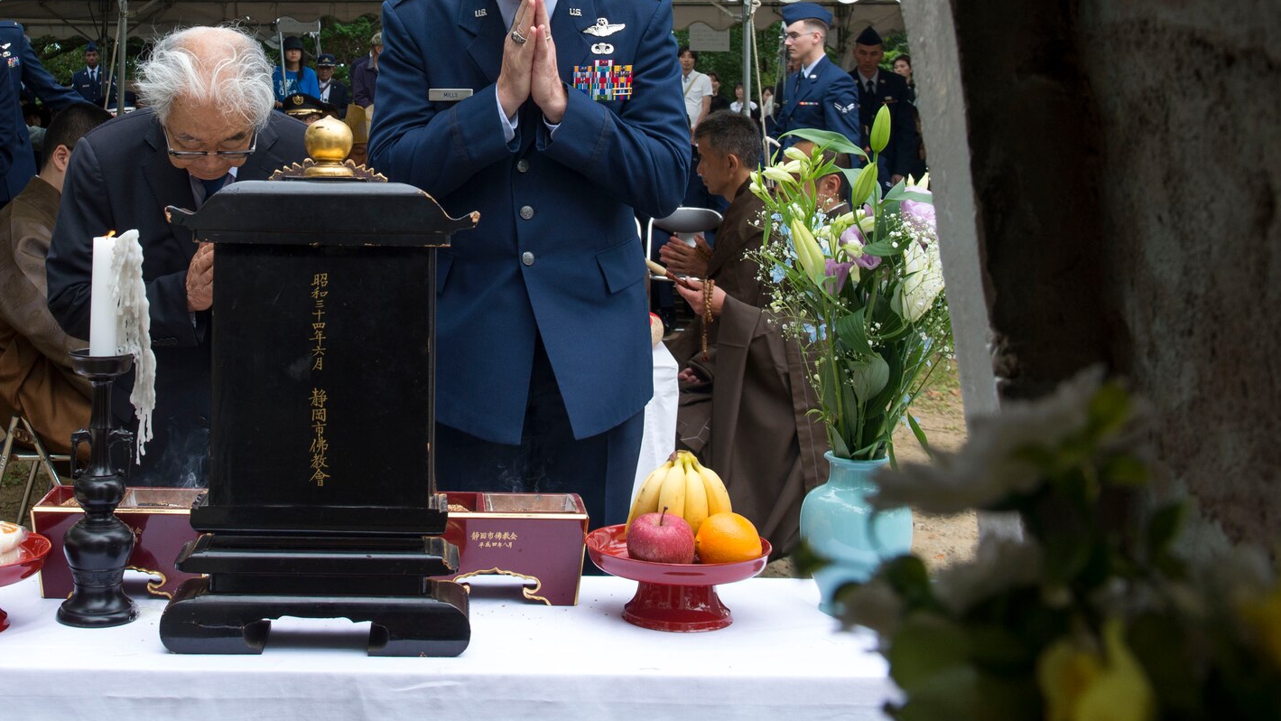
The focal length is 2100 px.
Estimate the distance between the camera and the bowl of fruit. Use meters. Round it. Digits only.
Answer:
2.6
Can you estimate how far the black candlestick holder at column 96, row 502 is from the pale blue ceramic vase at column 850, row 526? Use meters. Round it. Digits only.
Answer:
1.0
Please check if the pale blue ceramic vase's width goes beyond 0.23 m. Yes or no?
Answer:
No.
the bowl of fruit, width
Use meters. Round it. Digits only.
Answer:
0.2
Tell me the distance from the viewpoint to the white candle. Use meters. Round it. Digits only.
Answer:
2.7
